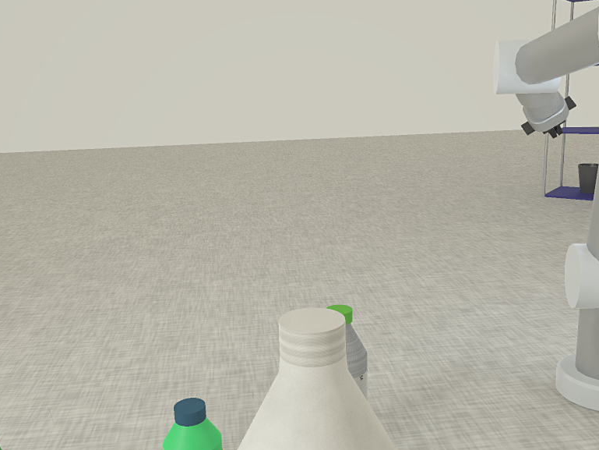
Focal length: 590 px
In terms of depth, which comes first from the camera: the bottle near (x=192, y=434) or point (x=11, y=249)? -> The bottle near (x=192, y=434)
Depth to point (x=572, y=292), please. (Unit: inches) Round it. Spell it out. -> Thirty inches
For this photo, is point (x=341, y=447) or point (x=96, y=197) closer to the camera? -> Point (x=341, y=447)
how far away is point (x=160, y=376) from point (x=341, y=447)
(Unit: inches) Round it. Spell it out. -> Twenty-seven inches
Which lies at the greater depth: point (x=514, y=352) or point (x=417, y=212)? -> Point (x=417, y=212)
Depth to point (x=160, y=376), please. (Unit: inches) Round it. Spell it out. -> Thirty-five inches
